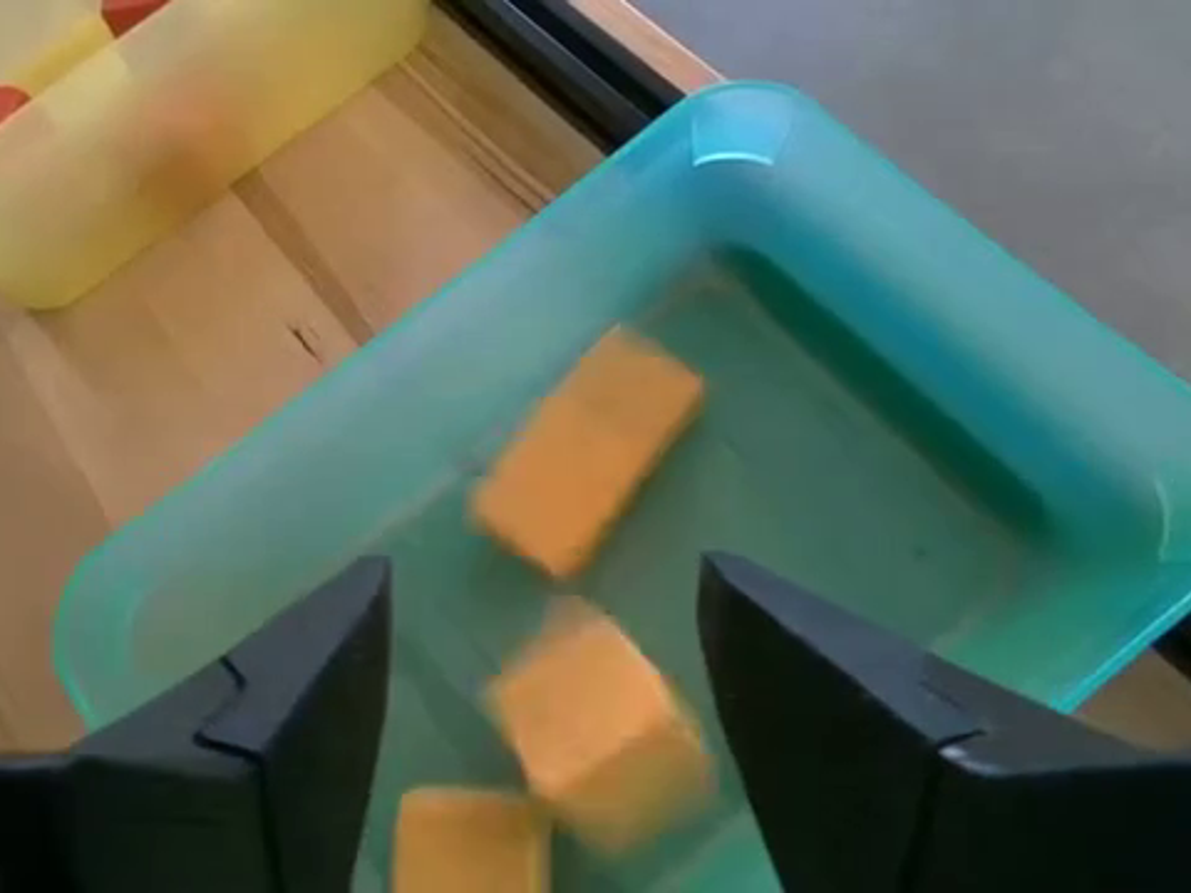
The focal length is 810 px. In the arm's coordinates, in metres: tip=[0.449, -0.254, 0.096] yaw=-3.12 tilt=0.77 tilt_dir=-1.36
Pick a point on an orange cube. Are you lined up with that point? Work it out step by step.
Orange cube: pixel (596, 723)
Spot straight below the gripper: (585, 658)
Gap right in the image: about 0.002 m
Gap up in the image: about -0.014 m
Image right, in the arm's axes = (cos(yaw), sin(yaw)) = (cos(-3.12), sin(-3.12)) = (-1.000, -0.022)
Image up, in the arm's axes = (-sin(yaw), cos(yaw)) = (0.022, -1.000)
Move = gap right * image right + gap up * image up = 0.002 * (-1.000, -0.022) + (-0.014) * (0.022, -1.000) = (-0.002, 0.014) m
New position = tip + move = (0.449, -0.254) + (-0.002, 0.014) = (0.447, -0.240) m
Length of the move = sqrt((-0.002)^2 + 0.014^2) = 0.014 m
Lined up (within 0.02 m)? 0.014 < 0.02, so yes
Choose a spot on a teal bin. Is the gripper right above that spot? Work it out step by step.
Teal bin: pixel (949, 457)
Spot straight below the gripper: (585, 658)
Gap right in the image: about 0.089 m
Gap up in the image: about 0.049 m
Image right, in the arm's axes = (cos(yaw), sin(yaw)) = (cos(-3.12), sin(-3.12)) = (-1.000, -0.022)
Image up, in the arm's axes = (-sin(yaw), cos(yaw)) = (0.022, -1.000)
Move = gap right * image right + gap up * image up = 0.089 * (-1.000, -0.022) + 0.049 * (0.022, -1.000) = (-0.088, -0.051) m
New position = tip + move = (0.449, -0.254) + (-0.088, -0.051) = (0.361, -0.305) m
Length of the move = sqrt((-0.088)^2 + (-0.051)^2) = 0.102 m
Lined up (within 0.02 m)? 0.102 >= 0.02, so no
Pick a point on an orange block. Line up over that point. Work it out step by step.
Orange block: pixel (569, 472)
Spot straight below the gripper: (585, 658)
Gap right in the image: about -0.003 m
Gap up in the image: about 0.047 m
Image right, in the arm's axes = (cos(yaw), sin(yaw)) = (cos(-3.12), sin(-3.12)) = (-1.000, -0.022)
Image up, in the arm's axes = (-sin(yaw), cos(yaw)) = (0.022, -1.000)
Move = gap right * image right + gap up * image up = -0.003 * (-1.000, -0.022) + 0.047 * (0.022, -1.000) = (0.004, -0.047) m
New position = tip + move = (0.449, -0.254) + (0.004, -0.047) = (0.453, -0.301) m
Length of the move = sqrt(0.004^2 + (-0.047)^2) = 0.047 m
Lined up to begin with (within 0.02 m)? 0.047 >= 0.02, so no
